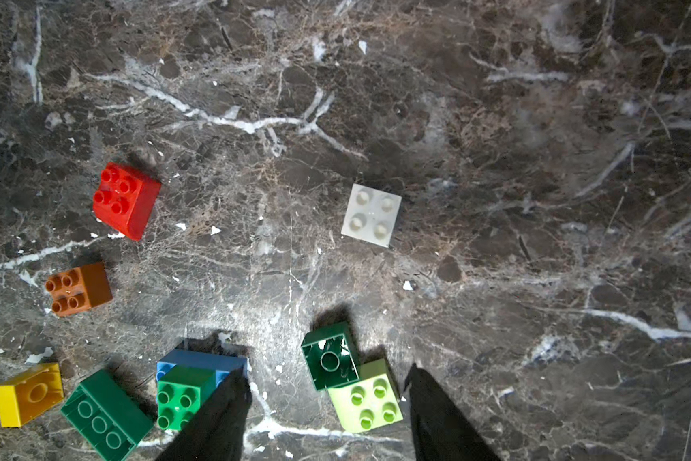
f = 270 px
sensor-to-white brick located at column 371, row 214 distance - 7 inches
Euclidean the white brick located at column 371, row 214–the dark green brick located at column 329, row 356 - 4 inches
